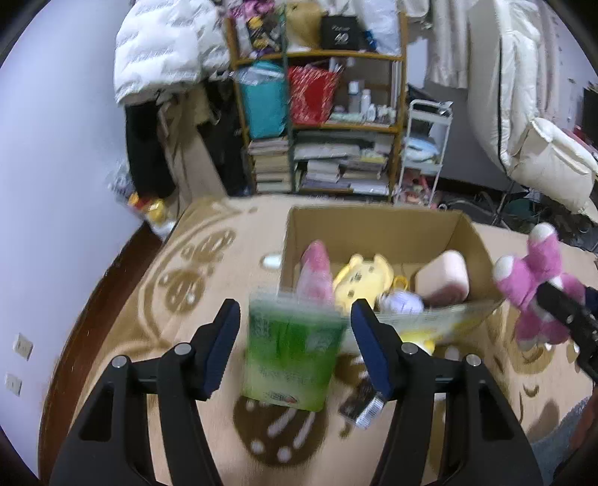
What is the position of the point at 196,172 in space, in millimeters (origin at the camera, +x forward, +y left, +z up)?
(961, 460, 328)

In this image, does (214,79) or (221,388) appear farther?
(214,79)

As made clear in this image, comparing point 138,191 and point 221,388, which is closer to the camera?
point 221,388

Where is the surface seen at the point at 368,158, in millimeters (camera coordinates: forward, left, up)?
(982, -339, 397)

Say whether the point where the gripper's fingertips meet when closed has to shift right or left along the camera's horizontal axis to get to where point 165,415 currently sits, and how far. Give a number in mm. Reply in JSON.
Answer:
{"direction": "left", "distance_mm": 36}

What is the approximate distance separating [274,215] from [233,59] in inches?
29.24

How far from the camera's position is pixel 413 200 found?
105.4cm

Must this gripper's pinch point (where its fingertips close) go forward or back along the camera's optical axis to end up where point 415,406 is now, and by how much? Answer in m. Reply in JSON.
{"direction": "back", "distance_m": 0.084}

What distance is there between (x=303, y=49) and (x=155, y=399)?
112.8 cm

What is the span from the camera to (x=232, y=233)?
437mm

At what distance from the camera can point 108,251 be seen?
87.5 centimetres

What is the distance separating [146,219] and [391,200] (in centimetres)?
125.1

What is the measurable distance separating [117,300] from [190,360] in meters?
1.21

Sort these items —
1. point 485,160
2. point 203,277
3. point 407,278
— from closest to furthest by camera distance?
point 407,278 < point 203,277 < point 485,160

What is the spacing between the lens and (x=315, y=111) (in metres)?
0.84

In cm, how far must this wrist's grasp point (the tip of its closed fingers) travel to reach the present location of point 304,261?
18.1

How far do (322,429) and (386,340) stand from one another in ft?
0.67

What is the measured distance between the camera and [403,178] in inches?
44.52

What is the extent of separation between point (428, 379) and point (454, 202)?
4.310 ft

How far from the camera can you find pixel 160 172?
834mm

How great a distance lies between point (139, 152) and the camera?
722 mm

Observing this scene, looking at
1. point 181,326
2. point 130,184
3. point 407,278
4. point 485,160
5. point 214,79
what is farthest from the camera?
point 485,160

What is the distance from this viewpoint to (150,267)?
409mm

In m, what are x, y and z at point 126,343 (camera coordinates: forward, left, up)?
(0.275, 0.275, -0.163)

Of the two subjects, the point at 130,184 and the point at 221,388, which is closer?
the point at 221,388

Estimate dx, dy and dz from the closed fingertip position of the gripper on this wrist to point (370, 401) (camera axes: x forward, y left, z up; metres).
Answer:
(0.049, -0.074, -0.120)

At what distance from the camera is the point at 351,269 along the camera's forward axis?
0.982 feet
